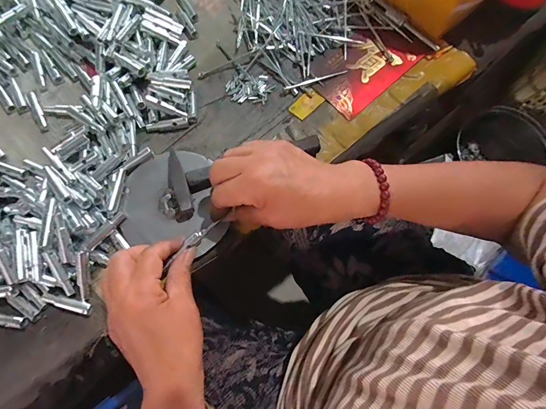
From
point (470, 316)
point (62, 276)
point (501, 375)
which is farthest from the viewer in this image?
point (62, 276)

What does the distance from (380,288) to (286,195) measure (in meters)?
0.226

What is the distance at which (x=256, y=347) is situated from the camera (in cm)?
44.9

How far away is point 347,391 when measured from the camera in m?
0.296

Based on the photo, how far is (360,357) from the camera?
31.5 cm

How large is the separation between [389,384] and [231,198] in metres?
0.208

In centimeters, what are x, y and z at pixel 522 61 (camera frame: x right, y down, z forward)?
(75.7, -43.4, 98.5)

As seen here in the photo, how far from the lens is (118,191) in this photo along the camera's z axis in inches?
13.77

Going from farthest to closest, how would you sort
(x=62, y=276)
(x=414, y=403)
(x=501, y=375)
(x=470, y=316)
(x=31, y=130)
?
(x=31, y=130) > (x=62, y=276) > (x=470, y=316) > (x=414, y=403) > (x=501, y=375)

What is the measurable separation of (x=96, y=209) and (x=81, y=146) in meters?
0.080

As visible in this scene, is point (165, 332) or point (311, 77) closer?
point (165, 332)

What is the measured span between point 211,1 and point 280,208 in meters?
0.347

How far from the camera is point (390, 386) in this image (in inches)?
10.44

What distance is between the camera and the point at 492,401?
0.671 feet

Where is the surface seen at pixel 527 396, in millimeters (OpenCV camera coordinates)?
(158, 120, 200)

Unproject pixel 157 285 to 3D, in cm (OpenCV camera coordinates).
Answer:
(-10.1, 7.1, 27.5)

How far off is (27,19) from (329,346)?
0.574 metres

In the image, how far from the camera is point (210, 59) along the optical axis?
0.422m

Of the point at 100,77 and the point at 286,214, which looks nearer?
the point at 286,214

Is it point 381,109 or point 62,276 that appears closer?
point 62,276

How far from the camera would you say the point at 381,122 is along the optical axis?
1.332ft

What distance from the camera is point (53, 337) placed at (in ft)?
1.040

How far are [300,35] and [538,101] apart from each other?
106.8cm
